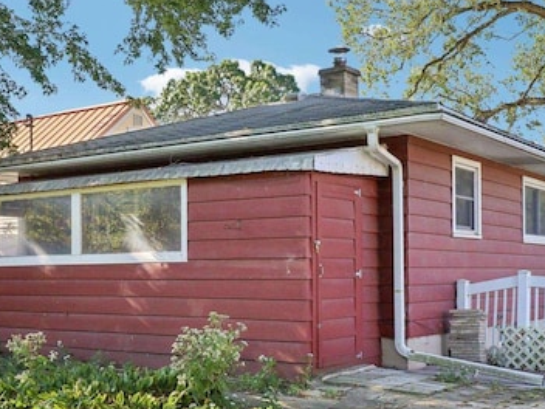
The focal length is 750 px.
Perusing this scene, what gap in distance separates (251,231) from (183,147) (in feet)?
5.04

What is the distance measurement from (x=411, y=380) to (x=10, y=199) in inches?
220

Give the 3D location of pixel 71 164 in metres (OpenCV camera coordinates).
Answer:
(-2.55, -0.50, 9.55)

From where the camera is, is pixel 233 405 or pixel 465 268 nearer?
pixel 233 405

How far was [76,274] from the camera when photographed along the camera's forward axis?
9.00 m

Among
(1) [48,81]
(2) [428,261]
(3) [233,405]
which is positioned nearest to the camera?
(3) [233,405]

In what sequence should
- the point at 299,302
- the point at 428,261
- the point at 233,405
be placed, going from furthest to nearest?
the point at 428,261, the point at 299,302, the point at 233,405

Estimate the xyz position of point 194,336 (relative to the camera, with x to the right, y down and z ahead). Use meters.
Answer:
(-0.60, 1.02, 5.82)

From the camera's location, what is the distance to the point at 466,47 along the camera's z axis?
70.5 ft

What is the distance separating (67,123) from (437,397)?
688 inches

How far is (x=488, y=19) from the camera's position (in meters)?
21.2

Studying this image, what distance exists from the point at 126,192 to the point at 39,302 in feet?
6.85

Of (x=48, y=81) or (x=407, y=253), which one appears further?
(x=48, y=81)

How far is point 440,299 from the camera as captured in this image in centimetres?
881

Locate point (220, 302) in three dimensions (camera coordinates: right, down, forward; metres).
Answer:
(-0.52, 0.99, 7.63)

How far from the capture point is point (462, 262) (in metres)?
9.35

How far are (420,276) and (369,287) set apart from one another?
652 mm

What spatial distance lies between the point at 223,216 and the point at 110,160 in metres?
2.24

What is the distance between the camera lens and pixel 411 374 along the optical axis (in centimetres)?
767

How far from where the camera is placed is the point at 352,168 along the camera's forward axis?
297 inches

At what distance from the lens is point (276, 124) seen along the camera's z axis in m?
8.01

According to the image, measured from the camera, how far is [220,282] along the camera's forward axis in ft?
25.0
